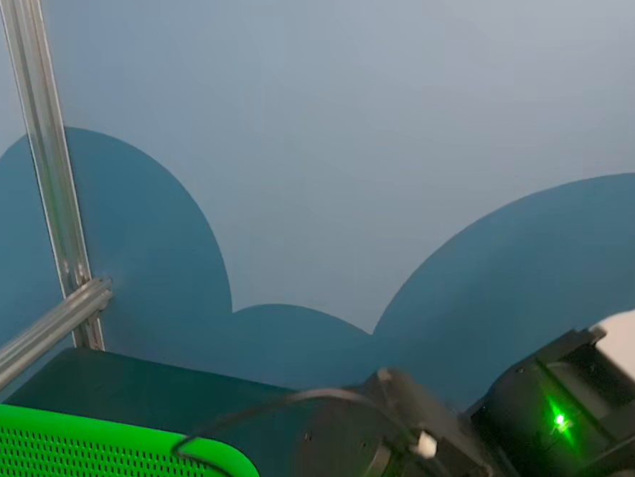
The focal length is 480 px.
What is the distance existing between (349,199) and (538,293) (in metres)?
0.267

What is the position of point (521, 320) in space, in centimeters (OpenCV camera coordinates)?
(26.7, 10.4, 64.2)

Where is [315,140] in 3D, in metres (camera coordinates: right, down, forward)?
(-0.005, -0.110, 0.607)

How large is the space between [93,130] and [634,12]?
25.15 inches

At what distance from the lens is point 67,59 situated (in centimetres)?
62.3

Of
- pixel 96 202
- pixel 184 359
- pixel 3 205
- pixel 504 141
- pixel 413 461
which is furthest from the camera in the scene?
pixel 184 359

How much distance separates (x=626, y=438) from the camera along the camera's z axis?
21.1 cm

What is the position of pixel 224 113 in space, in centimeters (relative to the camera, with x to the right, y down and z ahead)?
(-12.0, -14.3, 61.5)

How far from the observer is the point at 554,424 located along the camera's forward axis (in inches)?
9.13

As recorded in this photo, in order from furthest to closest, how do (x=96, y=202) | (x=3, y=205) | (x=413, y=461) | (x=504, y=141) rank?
(x=96, y=202) → (x=3, y=205) → (x=504, y=141) → (x=413, y=461)

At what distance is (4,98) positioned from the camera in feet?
2.005

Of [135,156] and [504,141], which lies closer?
[504,141]

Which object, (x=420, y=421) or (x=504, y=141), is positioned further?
(x=504, y=141)

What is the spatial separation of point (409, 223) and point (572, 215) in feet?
0.620

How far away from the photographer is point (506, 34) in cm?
53.6

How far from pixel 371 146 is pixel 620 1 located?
277 mm

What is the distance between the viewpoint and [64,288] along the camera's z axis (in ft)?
2.391

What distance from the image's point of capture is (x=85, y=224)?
0.705 meters

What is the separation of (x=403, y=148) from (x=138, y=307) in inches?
18.13

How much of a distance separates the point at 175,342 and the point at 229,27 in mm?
441

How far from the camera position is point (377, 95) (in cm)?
57.8

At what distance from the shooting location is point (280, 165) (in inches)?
24.65

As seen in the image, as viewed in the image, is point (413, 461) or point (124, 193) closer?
point (413, 461)
